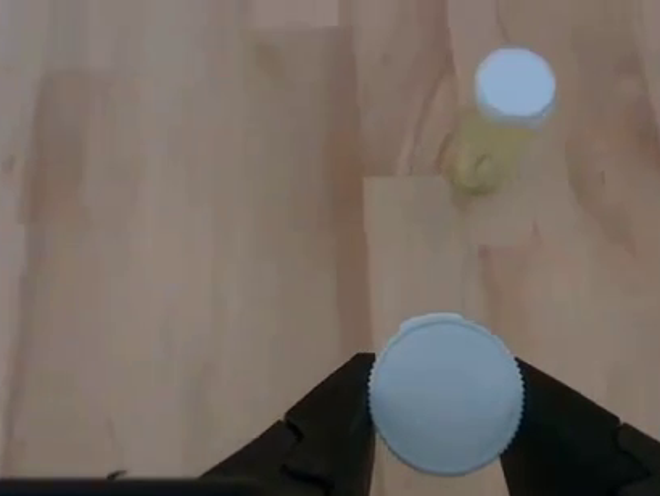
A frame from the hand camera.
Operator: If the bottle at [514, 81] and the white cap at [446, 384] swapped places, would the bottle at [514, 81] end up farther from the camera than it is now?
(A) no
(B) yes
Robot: (A)
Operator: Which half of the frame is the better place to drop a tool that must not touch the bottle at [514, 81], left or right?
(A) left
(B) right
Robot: (A)
